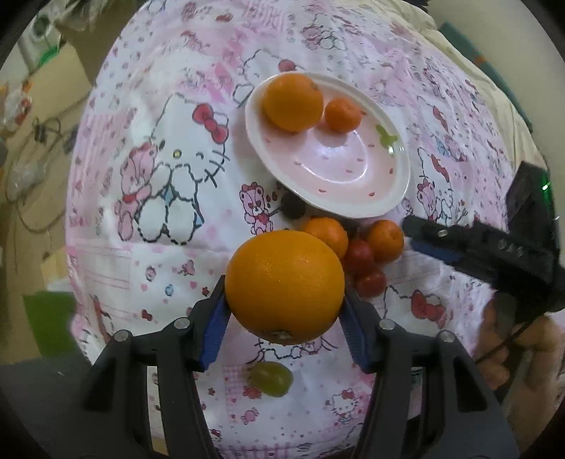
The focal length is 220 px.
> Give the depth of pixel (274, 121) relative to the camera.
7.9 in or so.
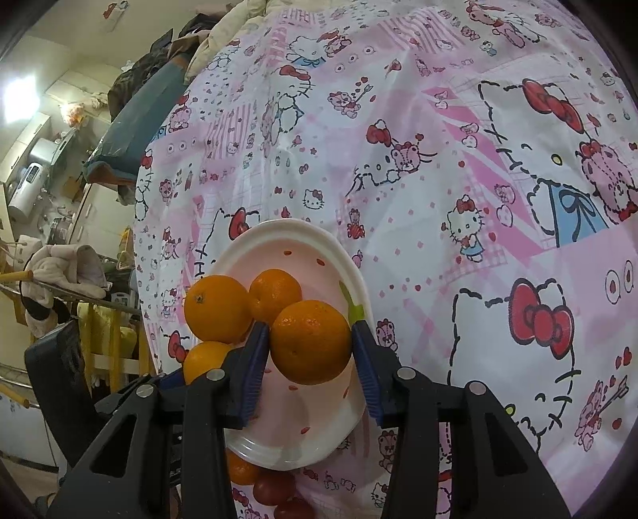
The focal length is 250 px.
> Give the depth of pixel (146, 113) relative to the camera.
14.4 in or so.
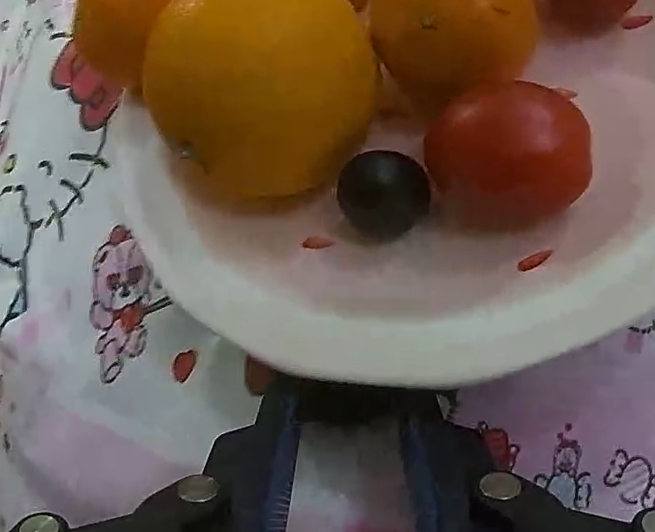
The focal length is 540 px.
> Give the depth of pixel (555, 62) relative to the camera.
5.1 in or so.
